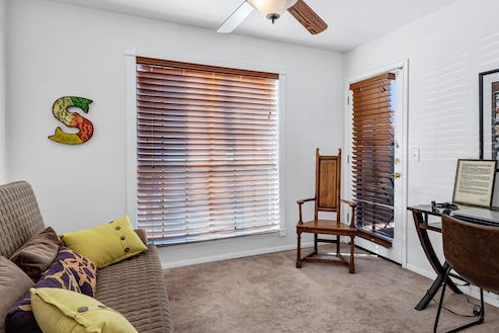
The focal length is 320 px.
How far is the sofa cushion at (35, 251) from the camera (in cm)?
153.4
